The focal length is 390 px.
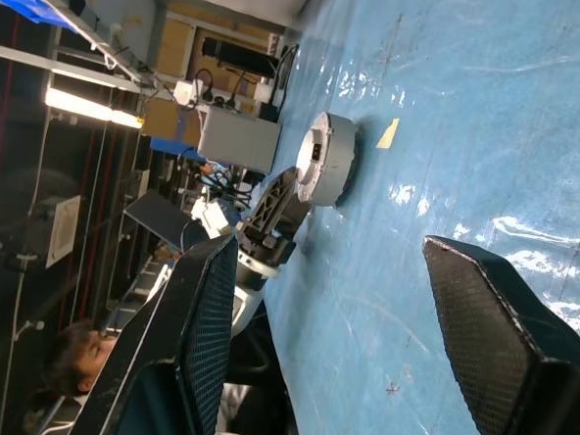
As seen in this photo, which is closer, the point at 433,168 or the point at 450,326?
the point at 450,326

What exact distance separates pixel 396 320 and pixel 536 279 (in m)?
0.10

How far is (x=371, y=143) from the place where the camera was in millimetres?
334

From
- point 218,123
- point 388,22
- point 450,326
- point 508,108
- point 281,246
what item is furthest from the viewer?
point 218,123

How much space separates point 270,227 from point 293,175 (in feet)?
0.20

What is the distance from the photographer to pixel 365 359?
0.26 metres

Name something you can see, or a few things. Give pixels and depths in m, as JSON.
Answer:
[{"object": "person", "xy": [77, 359], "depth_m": 1.003}, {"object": "housing", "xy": [326, 158], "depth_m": 0.332}]

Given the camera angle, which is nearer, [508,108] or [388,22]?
[508,108]

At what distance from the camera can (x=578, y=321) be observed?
0.409 feet

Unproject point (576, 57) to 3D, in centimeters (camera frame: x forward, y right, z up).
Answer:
(15.2, 11.3, 6.3)

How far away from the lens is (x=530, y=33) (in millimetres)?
178

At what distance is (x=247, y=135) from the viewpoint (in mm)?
859

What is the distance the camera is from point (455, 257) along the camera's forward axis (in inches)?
3.43

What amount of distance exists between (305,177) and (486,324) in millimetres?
291

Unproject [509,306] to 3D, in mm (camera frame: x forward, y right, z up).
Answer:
(68, 38, -15)

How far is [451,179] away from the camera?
0.708 ft

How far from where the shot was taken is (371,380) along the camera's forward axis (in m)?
0.25

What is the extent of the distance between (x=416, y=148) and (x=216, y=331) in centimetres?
21.7
